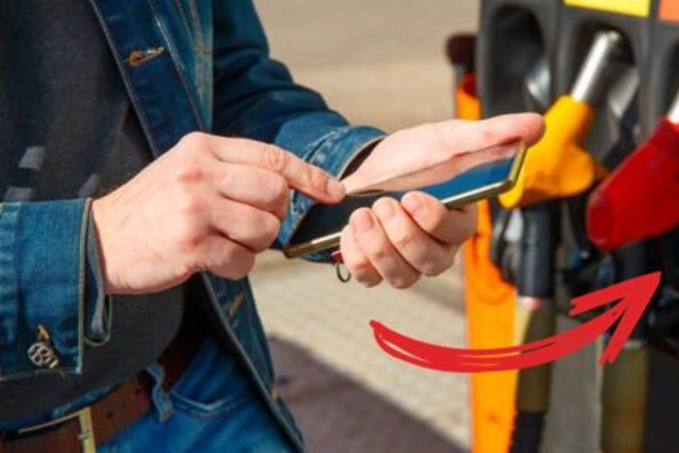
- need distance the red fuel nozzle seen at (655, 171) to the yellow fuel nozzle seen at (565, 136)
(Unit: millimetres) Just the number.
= 129
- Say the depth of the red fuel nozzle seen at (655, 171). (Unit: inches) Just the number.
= 85.0
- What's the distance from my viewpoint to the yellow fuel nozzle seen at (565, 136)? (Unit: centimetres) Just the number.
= 224.6
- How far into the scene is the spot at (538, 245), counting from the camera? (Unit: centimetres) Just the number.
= 235.3
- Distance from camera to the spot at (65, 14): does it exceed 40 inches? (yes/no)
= yes
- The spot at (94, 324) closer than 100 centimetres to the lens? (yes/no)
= no
